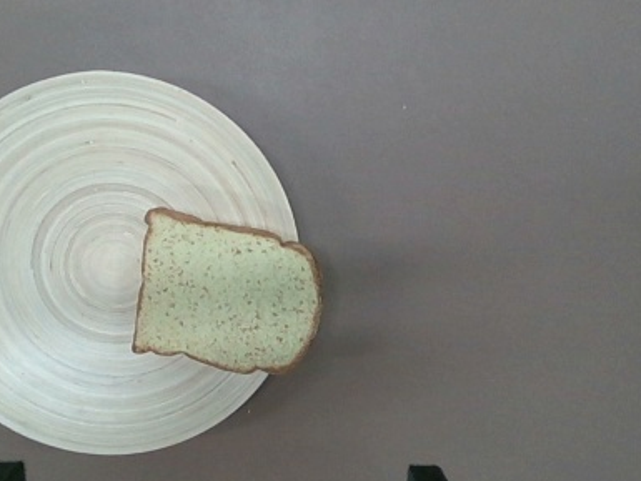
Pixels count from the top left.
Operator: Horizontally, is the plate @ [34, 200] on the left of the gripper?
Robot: Yes
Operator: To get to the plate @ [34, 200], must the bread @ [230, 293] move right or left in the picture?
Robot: left
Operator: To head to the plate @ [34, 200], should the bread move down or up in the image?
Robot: up
